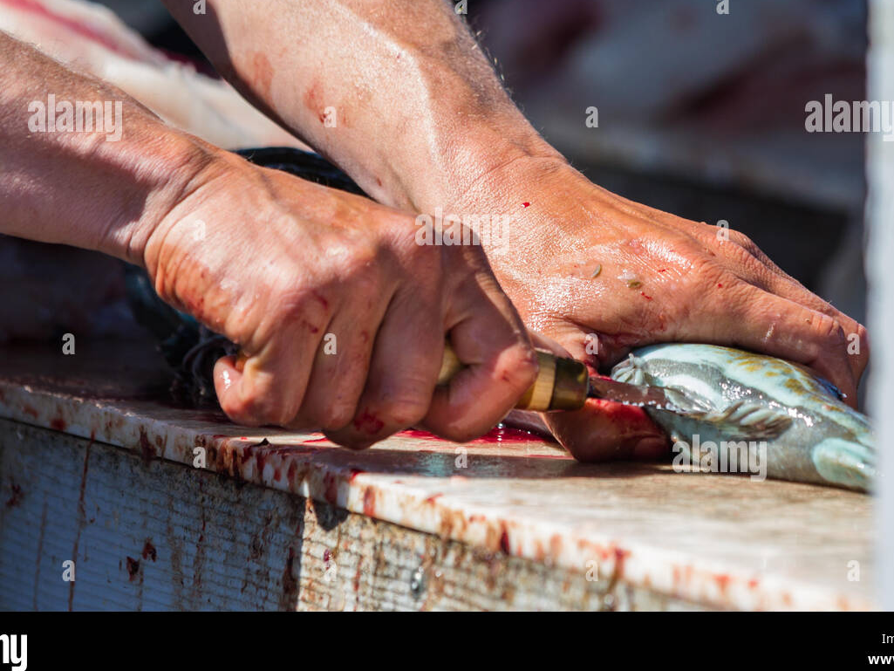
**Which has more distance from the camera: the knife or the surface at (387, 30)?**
the surface at (387, 30)

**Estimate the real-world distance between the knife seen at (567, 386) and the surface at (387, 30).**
10.0 inches

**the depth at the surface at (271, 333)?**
28.0 inches

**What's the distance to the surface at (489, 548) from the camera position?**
27.0 inches

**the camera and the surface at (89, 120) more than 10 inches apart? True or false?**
true

